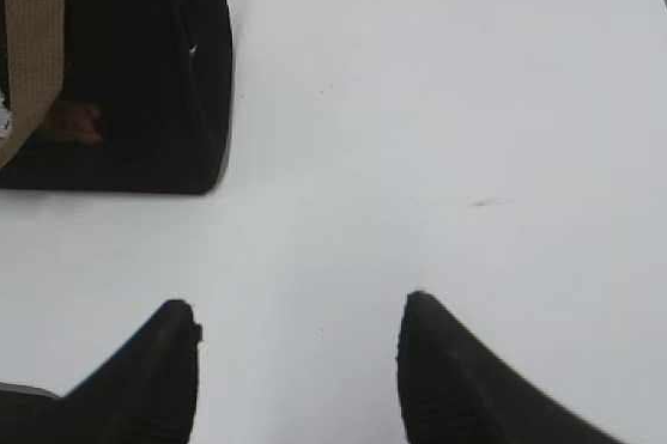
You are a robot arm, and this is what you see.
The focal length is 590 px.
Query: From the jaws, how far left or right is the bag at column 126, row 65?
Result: 87 millimetres left
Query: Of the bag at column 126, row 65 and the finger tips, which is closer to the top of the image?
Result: The bag at column 126, row 65
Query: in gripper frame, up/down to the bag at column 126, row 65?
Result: 21 millimetres up
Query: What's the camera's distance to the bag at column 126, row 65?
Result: Around 306 millimetres
